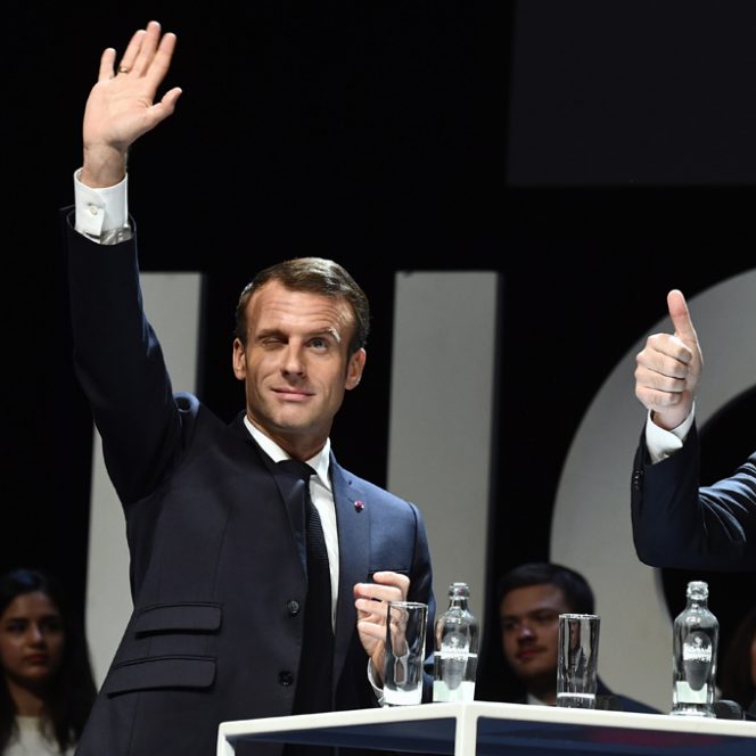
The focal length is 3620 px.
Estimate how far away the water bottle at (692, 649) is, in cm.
577.3
